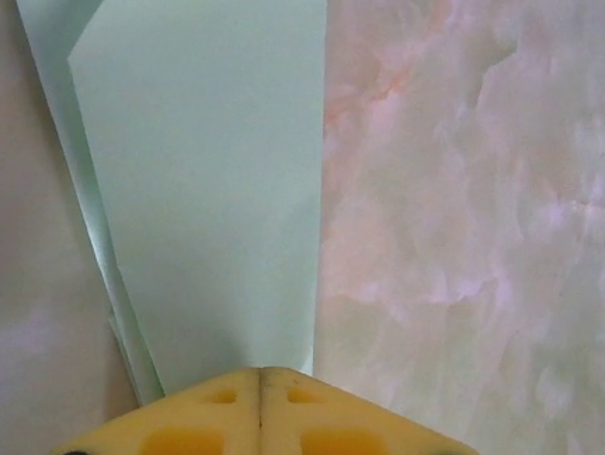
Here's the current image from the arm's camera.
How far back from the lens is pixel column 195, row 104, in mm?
83 mm.
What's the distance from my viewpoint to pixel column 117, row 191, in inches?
3.0 in.
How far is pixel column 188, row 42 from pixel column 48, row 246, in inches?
1.4 in.
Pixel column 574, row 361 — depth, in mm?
193 mm.
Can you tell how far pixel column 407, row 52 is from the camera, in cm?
12.1 cm.
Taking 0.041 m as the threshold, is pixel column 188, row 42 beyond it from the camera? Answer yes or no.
Yes.
